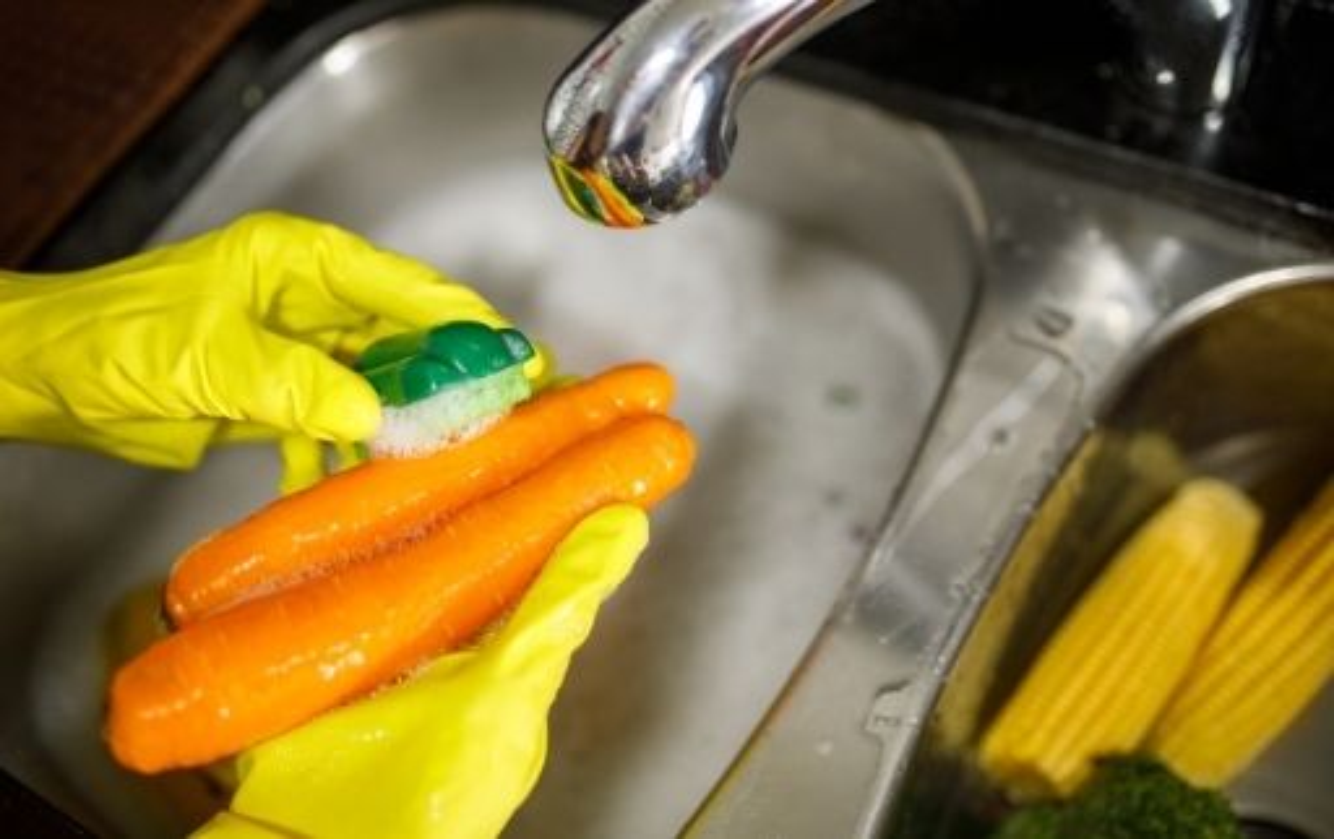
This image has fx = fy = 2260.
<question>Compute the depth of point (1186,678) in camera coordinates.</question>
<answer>0.777 metres</answer>
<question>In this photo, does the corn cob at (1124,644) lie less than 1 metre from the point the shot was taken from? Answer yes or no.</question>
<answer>yes</answer>
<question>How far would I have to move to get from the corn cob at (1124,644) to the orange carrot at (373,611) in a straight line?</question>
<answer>0.257 metres</answer>
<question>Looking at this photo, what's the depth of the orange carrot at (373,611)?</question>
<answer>0.679 metres</answer>
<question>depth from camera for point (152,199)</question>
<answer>0.843 metres</answer>
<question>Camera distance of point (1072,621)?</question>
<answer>0.774 metres</answer>
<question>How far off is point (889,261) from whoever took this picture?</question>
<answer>0.868 metres</answer>
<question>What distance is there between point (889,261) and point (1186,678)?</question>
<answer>0.199 metres</answer>
